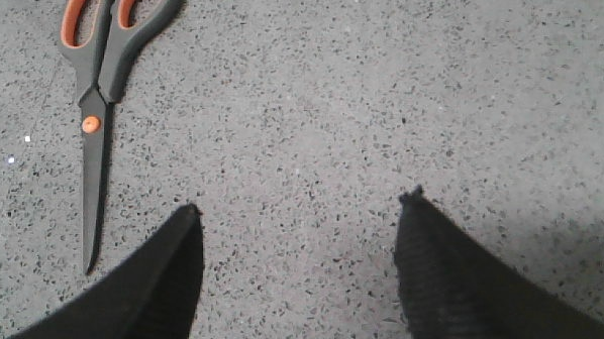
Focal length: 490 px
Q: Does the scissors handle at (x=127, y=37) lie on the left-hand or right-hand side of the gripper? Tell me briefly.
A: Going by the photo, left.
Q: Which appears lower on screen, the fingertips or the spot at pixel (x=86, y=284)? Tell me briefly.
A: The spot at pixel (x=86, y=284) is lower in the camera image.
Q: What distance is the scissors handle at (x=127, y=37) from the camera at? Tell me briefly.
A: 11.9 inches, roughly.
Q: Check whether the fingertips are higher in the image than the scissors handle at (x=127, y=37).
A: No.
